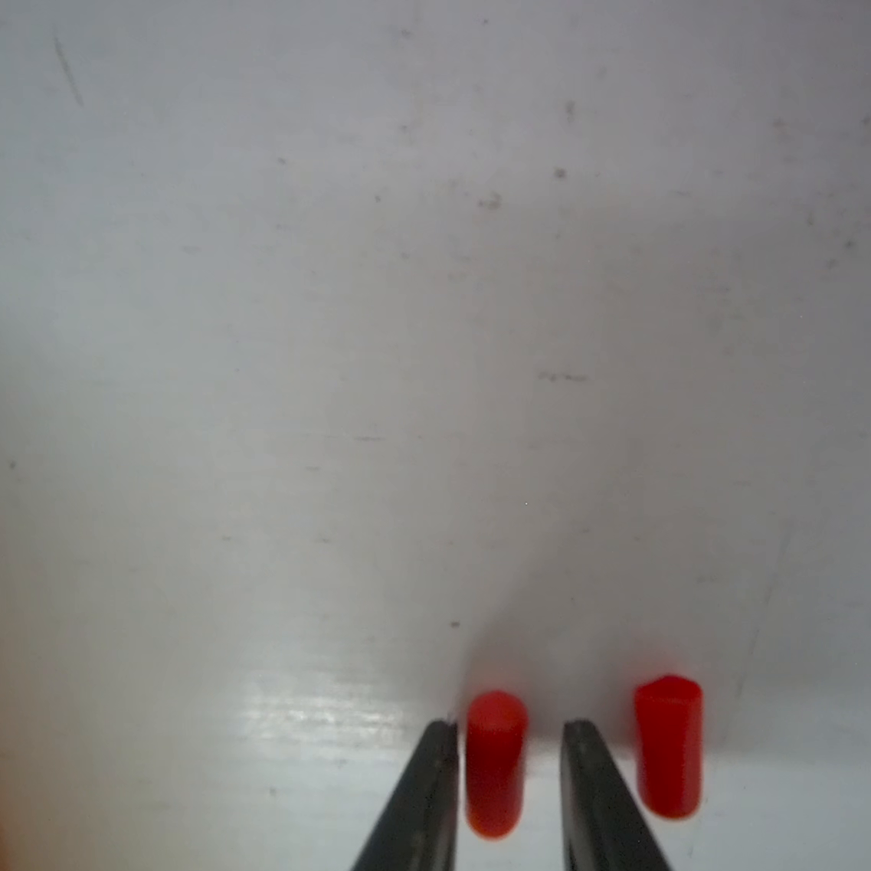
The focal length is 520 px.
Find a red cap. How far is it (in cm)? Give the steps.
Pixel: (667, 700)
Endpoints: (638, 746), (702, 746)
Apparent size = 702 - 638 = 64 px
Physical size ~ 1.2 cm
Depth = focal length * physical size / apparent size = 520 * 1.2 / 64 = 9.8 cm
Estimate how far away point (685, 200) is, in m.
0.088
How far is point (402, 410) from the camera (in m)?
0.093
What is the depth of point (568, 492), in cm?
9.6
